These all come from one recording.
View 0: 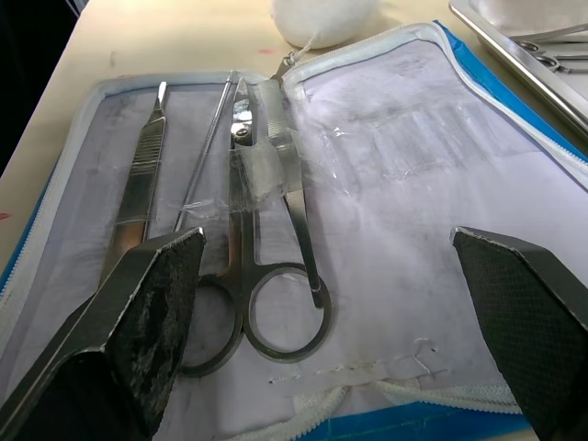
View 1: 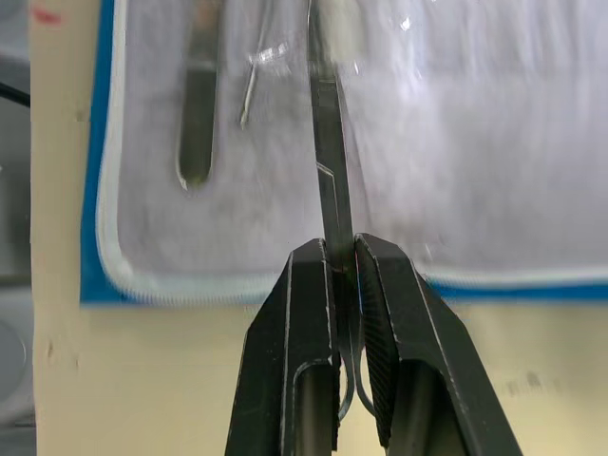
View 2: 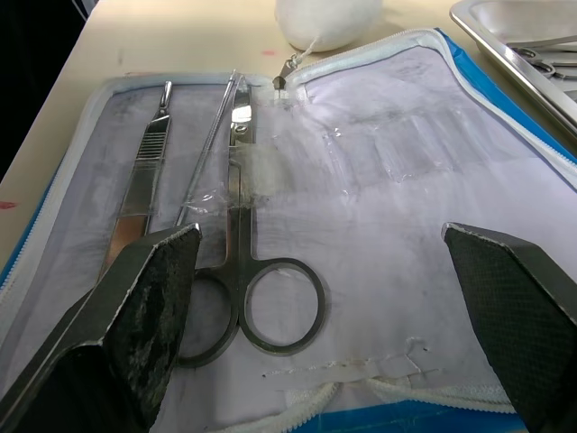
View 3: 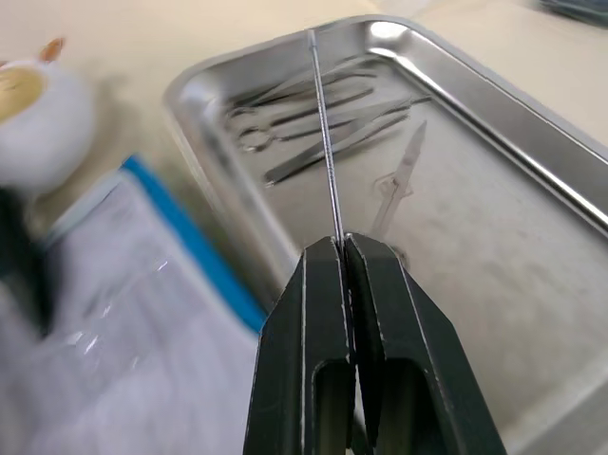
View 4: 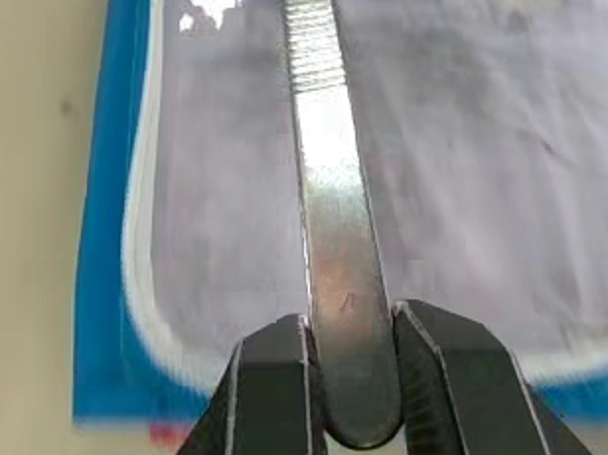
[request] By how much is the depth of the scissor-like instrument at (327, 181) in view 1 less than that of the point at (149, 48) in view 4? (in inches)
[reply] 0.9 inches
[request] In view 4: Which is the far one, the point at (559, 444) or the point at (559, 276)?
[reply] the point at (559, 276)
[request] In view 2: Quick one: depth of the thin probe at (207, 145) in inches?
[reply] 5.5 inches
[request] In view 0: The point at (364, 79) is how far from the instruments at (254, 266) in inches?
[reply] 4.1 inches
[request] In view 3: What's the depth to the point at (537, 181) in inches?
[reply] 9.1 inches
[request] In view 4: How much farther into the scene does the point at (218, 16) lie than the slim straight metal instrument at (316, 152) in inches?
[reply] 0.9 inches
